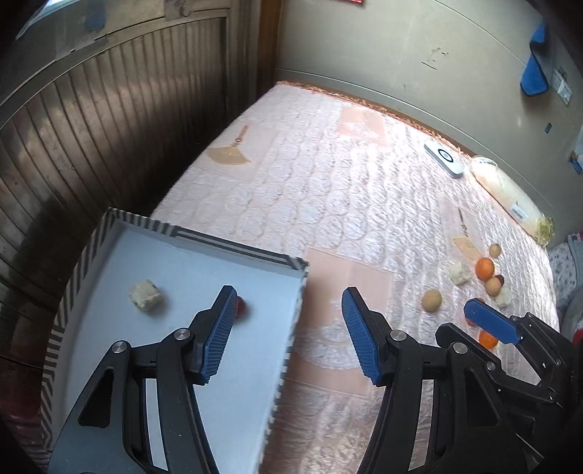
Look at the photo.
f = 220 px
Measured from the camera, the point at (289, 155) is 308 millimetres away.
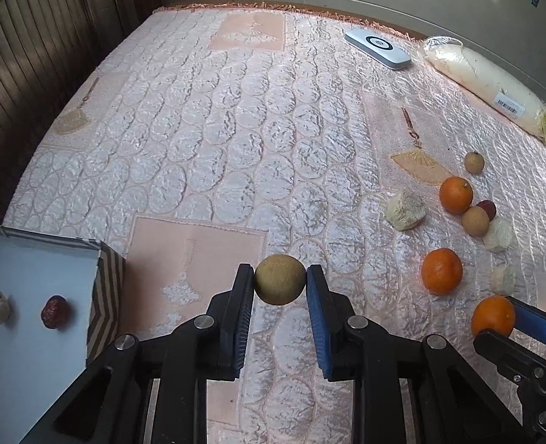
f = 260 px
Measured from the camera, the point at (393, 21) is 481 millimetres away.
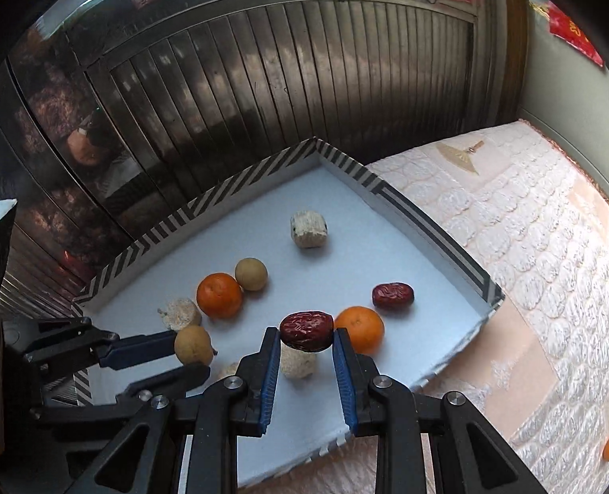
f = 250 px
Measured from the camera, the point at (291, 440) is 118 millimetres away.
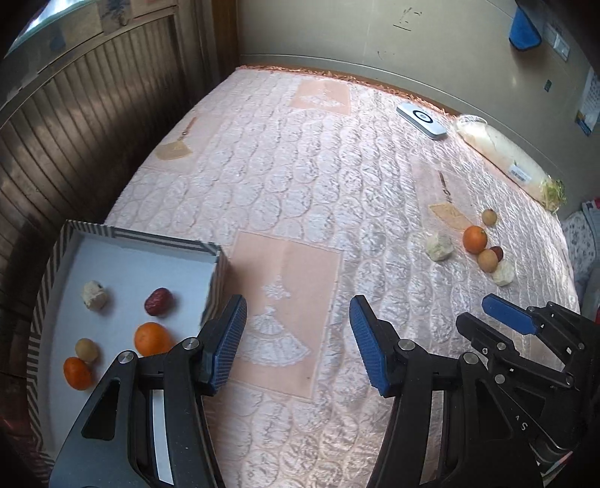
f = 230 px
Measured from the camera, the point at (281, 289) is 194 millimetres away.
